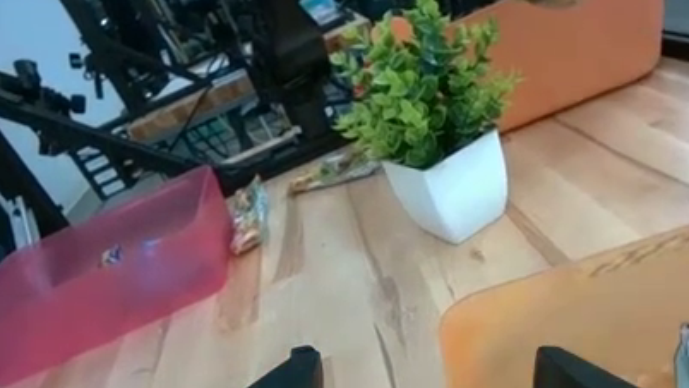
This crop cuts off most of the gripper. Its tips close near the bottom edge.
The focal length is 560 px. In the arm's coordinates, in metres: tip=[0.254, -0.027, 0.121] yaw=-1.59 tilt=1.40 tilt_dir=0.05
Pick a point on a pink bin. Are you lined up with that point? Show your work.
Pink bin: pixel (134, 265)
Spot straight below the gripper: below the image
Error right in the image: about -0.270 m
Error up in the image: about 0.328 m
Image right, in the arm's axes = (cos(yaw), sin(yaw)) = (cos(-1.59), sin(-1.59)) = (-0.019, -1.000)
Image up, in the arm's axes = (-sin(yaw), cos(yaw)) = (1.000, -0.019)
Move = error right * image right + error up * image up = -0.270 * (-0.019, -1.000) + 0.328 * (1.000, -0.019) = (0.333, 0.264) m
Target = tip + move = (0.254, -0.027) + (0.333, 0.264) = (0.587, 0.237) m
Length of the move = sqrt(0.333^2 + 0.264^2) = 0.425 m
Lined up (within 0.02 m)? 0.425 >= 0.02, so no
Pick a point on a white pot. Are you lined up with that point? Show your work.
White pot: pixel (453, 196)
Spot straight below the gripper: below the image
Error right in the image: about 0.002 m
Error up in the image: about 0.278 m
Image right, in the arm's axes = (cos(yaw), sin(yaw)) = (cos(-1.59), sin(-1.59)) = (-0.019, -1.000)
Image up, in the arm's axes = (-sin(yaw), cos(yaw)) = (1.000, -0.019)
Move = error right * image right + error up * image up = 0.002 * (-0.019, -1.000) + 0.278 * (1.000, -0.019) = (0.278, -0.007) m
Target = tip + move = (0.254, -0.027) + (0.278, -0.007) = (0.532, -0.034) m
Length of the move = sqrt(0.278^2 + (-0.007)^2) = 0.278 m
Lined up (within 0.02 m)? 0.278 >= 0.02, so no
